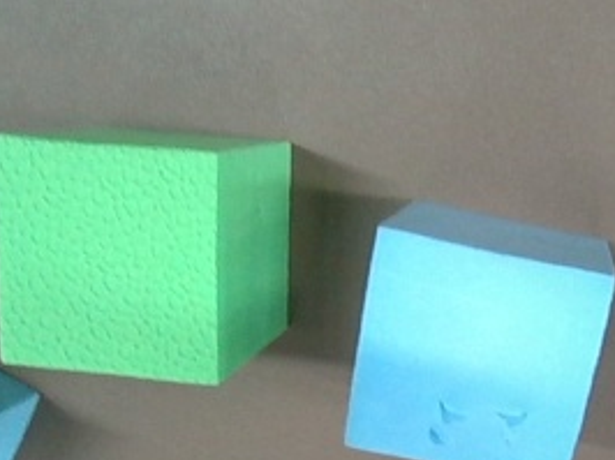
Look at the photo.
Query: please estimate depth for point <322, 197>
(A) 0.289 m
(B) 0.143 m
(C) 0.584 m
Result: A
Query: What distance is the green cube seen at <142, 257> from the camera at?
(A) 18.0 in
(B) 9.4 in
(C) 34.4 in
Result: B
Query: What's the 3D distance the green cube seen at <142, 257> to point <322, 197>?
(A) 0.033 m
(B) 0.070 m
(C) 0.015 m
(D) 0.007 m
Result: B
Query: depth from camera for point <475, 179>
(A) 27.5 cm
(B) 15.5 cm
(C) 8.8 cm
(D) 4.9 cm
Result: A
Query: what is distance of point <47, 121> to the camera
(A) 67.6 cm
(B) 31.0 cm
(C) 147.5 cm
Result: B
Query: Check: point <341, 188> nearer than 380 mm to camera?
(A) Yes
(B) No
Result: A
